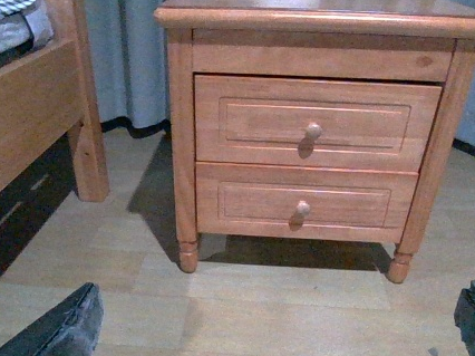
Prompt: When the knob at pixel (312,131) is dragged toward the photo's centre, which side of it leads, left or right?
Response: left

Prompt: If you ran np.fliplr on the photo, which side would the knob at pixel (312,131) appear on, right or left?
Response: left

